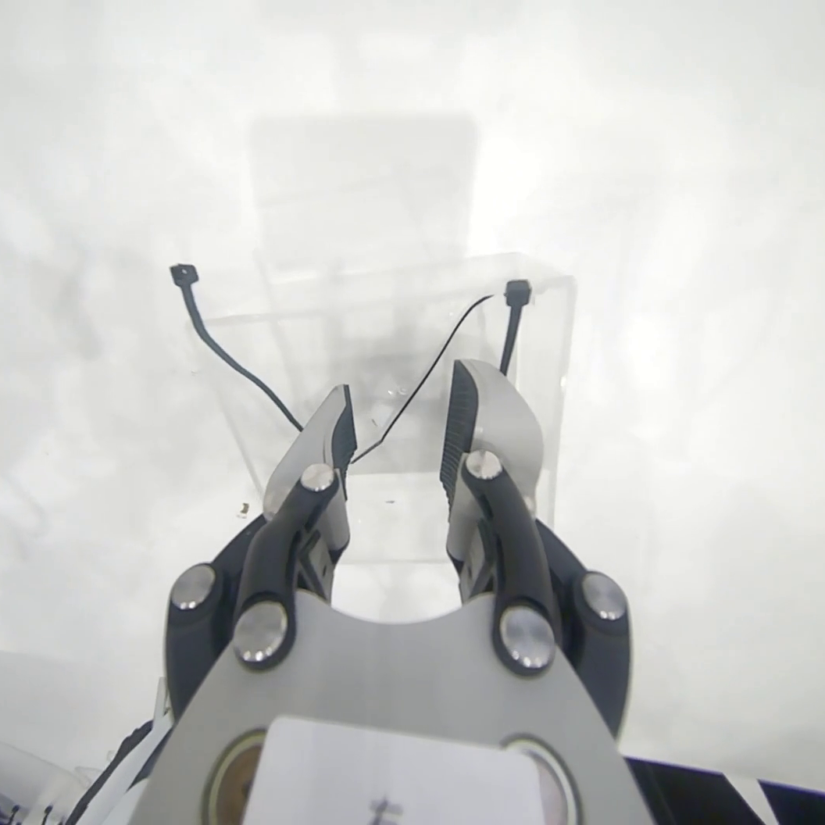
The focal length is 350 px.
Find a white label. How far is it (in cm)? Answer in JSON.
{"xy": [319, 772], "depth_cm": 4.3}
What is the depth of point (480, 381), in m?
0.10
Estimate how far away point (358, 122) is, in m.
0.10
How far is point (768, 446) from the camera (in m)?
0.14
